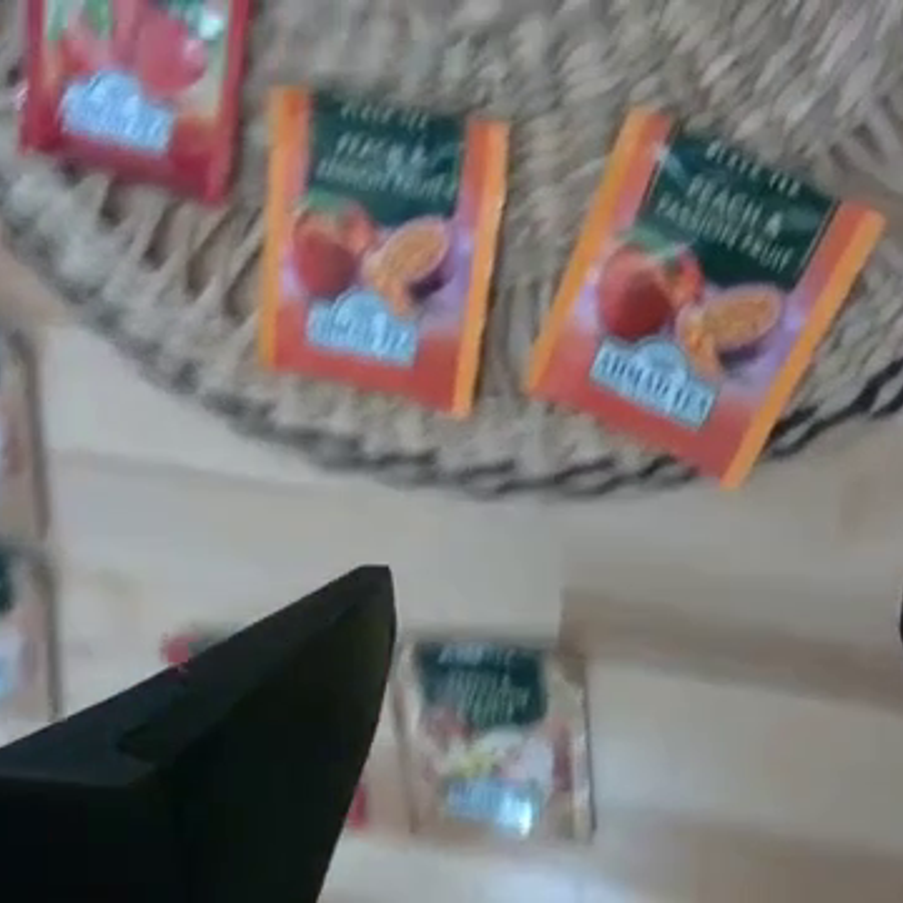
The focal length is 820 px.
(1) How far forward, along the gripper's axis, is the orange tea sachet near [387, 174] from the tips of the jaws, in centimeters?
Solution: roughly 13.0 cm
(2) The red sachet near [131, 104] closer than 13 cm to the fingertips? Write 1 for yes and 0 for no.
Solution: 0
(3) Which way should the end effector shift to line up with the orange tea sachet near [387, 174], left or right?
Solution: left
